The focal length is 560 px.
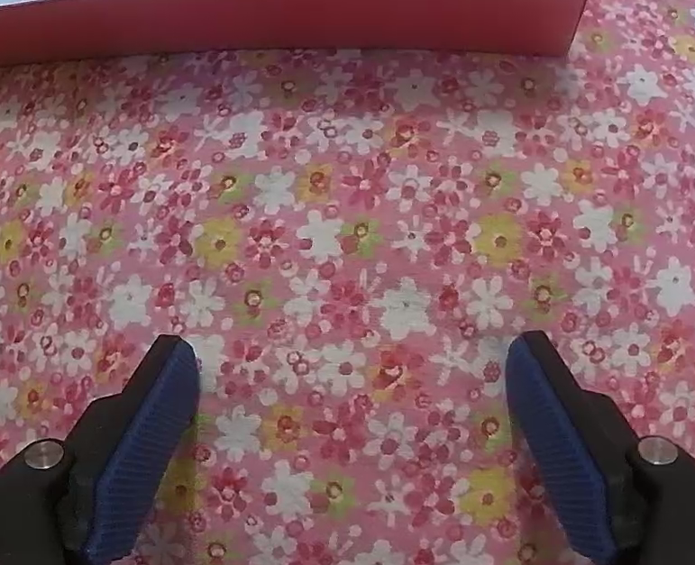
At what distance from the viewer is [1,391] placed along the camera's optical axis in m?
0.129

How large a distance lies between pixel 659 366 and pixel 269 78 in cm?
12.9

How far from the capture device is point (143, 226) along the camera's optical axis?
0.457ft

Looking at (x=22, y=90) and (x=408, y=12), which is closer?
(x=408, y=12)

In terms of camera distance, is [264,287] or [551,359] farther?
[264,287]

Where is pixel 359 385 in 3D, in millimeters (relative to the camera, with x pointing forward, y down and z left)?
(124, 23, -3)

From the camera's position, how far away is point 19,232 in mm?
142

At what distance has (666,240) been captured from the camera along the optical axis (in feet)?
0.410

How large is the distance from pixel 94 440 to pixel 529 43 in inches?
5.65

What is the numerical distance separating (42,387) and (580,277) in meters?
0.138

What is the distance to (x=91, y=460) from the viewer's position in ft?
0.255

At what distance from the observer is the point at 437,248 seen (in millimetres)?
131

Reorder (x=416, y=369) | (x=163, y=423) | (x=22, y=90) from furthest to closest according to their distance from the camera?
(x=22, y=90), (x=416, y=369), (x=163, y=423)

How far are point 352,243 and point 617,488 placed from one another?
84 millimetres

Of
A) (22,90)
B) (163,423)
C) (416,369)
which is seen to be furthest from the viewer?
(22,90)

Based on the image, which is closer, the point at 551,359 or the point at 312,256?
the point at 551,359

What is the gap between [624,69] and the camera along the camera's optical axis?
0.141 meters

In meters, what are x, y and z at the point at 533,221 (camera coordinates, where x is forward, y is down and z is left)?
(0.130, -0.014, -0.045)

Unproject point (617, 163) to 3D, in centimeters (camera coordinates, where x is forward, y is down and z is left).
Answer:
(13.3, -3.0, -7.2)

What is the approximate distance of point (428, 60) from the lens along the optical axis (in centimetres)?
14.7

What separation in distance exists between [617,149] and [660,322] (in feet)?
0.158

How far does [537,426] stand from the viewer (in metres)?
0.097

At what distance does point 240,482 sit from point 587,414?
2.96 inches
